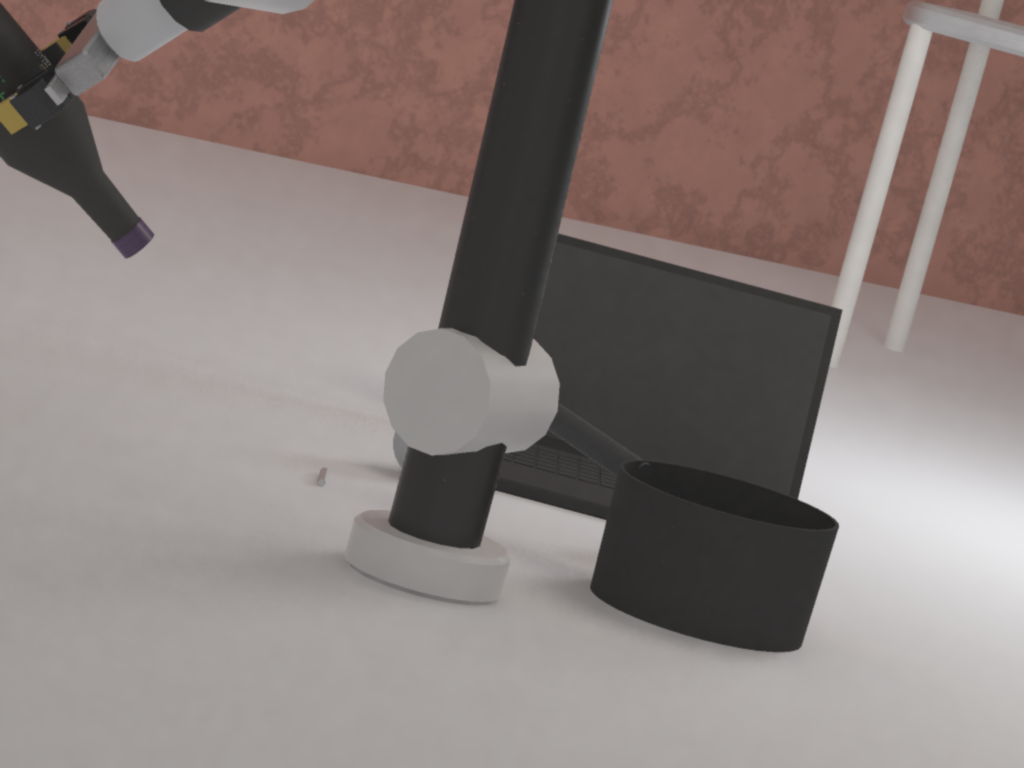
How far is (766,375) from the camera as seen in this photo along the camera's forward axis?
3156mm

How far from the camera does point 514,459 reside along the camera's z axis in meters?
3.011

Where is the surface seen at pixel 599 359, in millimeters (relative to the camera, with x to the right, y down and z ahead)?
(79, -22, 3146)

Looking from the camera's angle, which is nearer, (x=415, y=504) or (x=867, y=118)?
(x=415, y=504)

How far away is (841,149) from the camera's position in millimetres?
5437

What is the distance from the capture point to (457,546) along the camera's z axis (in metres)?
2.460

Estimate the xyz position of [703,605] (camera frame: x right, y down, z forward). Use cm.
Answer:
(13.9, 16.1, 254.2)

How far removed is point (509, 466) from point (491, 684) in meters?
0.740

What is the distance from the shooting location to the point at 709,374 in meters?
3.151

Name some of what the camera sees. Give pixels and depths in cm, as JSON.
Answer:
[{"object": "bottle", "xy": [63, 147], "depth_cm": 266.6}]

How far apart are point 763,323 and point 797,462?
0.133m

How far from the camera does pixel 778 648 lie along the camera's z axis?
2573mm

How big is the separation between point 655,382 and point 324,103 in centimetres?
199.0

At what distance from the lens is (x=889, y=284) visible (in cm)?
553.6

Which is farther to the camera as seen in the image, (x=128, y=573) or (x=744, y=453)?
(x=744, y=453)

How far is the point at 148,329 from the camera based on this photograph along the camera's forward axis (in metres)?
3.248

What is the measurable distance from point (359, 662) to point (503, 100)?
0.440m
